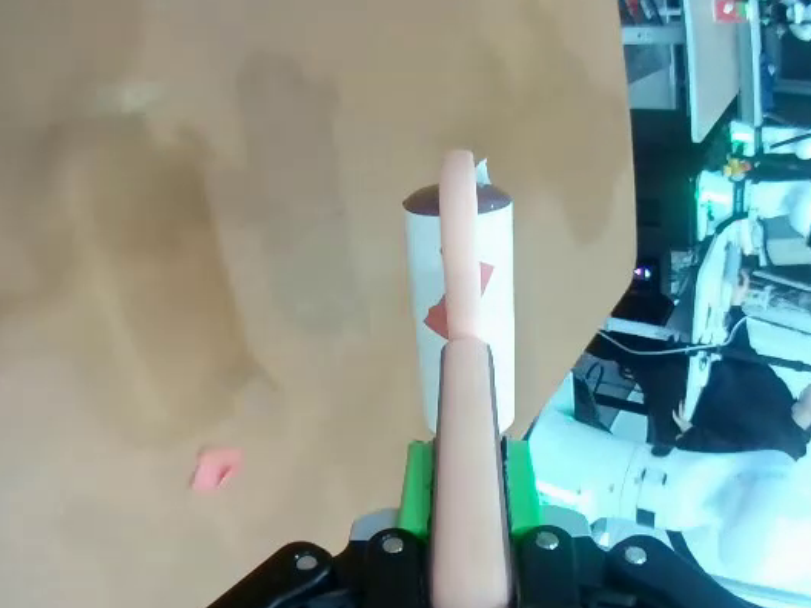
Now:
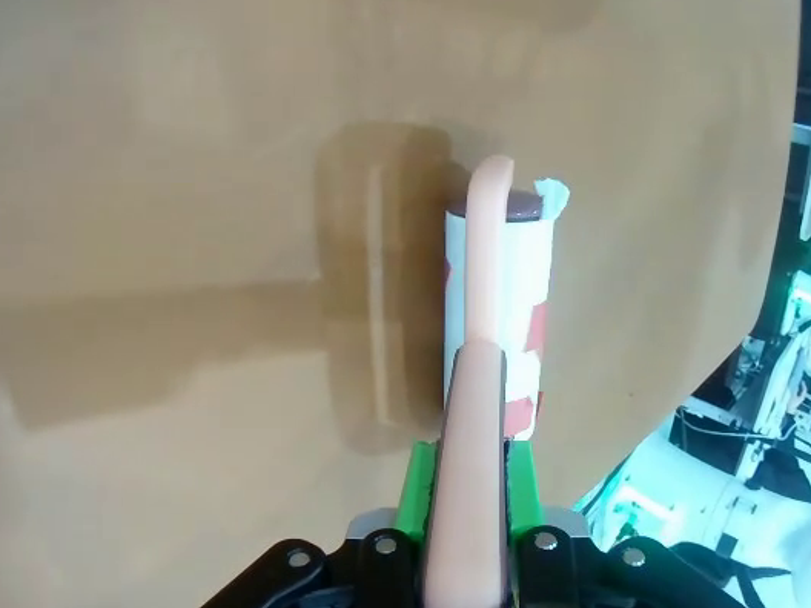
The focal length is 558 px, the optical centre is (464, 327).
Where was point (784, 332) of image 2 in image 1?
[701, 237]
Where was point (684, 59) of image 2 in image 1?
[368, 85]
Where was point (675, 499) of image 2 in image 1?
[580, 482]
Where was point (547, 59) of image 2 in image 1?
[108, 242]
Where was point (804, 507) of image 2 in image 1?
[724, 461]
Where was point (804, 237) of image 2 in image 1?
[696, 138]
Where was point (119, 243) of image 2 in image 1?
out of view
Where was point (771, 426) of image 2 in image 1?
[713, 330]
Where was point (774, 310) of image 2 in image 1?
[685, 219]
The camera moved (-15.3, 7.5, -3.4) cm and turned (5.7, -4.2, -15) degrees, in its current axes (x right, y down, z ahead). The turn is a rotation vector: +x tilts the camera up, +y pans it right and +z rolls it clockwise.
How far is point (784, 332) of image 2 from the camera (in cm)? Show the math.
In image 1: (701, 237)
Lens distortion: too large to triangulate
Estimated depth ≈ 156.0 cm
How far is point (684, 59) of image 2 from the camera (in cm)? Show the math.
In image 1: (368, 85)
Lens distortion: too large to triangulate
Estimated depth ≈ 33.8 cm
